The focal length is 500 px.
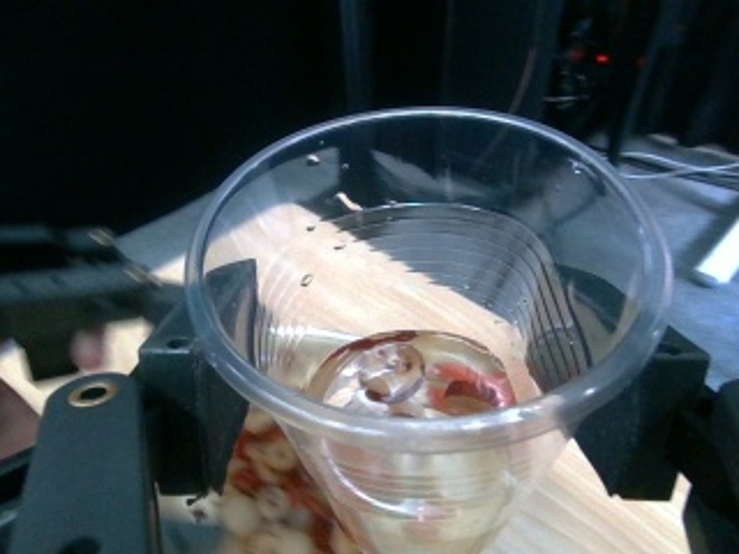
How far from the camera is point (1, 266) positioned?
0.15 meters

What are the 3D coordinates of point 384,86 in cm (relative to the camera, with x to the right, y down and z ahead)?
(4.1, -54.4, 143.3)

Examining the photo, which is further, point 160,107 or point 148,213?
point 148,213

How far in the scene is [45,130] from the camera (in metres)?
1.08

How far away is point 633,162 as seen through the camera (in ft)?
5.87

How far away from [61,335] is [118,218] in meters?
1.30

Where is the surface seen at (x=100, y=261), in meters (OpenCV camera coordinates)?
(-0.093, -0.005, 0.169)

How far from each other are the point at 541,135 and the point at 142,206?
141.9 cm

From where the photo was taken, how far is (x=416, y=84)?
4.460ft

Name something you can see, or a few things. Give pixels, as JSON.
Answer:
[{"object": "clear plastic cup", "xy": [421, 347]}]

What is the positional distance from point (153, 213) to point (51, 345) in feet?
4.43

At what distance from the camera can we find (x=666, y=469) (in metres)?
0.08

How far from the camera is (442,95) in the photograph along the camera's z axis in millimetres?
1328

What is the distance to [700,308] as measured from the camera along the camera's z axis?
1.28 meters

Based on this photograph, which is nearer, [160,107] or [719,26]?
[160,107]

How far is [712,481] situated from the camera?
70 millimetres

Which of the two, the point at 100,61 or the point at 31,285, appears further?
the point at 100,61
